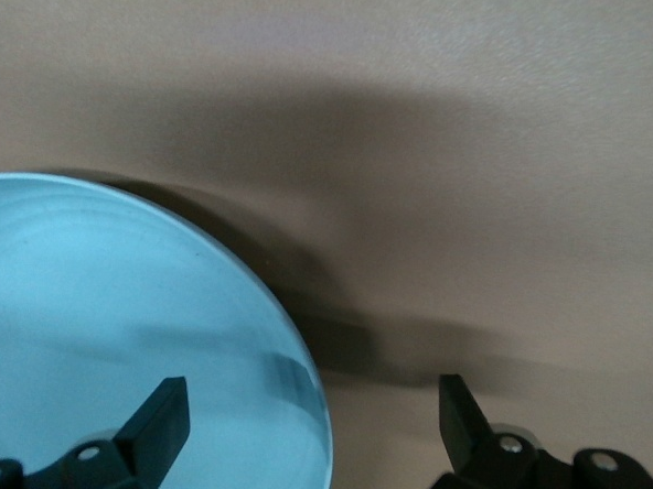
Projected onto the approach axis, the distance from the fingertips to the light blue plate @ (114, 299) comes to 15 mm.
Centering the claw on the light blue plate means moving it 83 mm to the left and 28 mm up.
